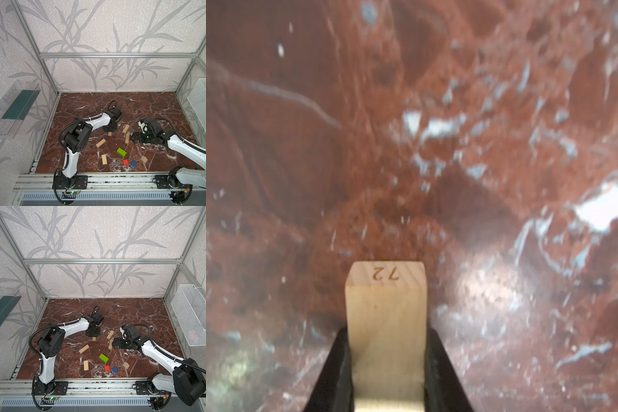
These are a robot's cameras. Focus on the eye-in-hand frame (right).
Check whether the distance from the camera to the tabletop at (232, 132) is below 10 cm. (Y/N)
Answer: Y
The light-wood plank at (386, 307) — depth?
Answer: 7.9 cm
which one is more distant the point at (319, 120) or the point at (235, 372)
Answer: The point at (235, 372)
Distance of the point at (423, 292) from the lens?
Answer: 7.8 cm
Of the point at (568, 273) and the point at (226, 15), which is a longer way from the camera?
Answer: The point at (568, 273)
